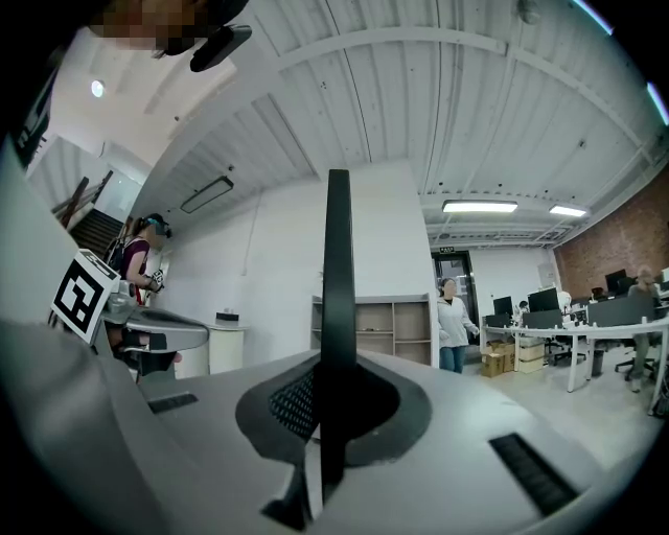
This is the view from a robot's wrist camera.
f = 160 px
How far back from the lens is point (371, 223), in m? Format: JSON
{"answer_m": 1.69}

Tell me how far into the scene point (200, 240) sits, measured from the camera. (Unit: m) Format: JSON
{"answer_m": 2.75}

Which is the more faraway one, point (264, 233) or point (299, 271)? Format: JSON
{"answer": "point (264, 233)"}

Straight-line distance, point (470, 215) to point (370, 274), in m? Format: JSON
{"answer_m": 3.09}

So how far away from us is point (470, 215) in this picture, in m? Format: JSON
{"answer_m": 2.74}

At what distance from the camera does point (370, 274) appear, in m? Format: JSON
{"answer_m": 1.56}

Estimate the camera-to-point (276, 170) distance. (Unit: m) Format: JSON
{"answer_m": 2.09}

